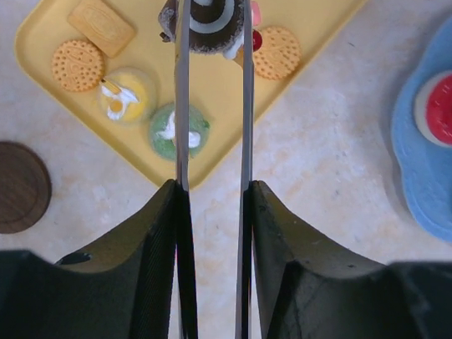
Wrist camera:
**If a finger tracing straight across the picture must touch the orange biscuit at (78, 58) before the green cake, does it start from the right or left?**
left

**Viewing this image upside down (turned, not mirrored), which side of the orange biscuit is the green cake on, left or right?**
left

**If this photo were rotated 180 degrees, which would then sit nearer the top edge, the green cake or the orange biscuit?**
the green cake

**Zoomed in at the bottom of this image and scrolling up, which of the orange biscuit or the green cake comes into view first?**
the green cake

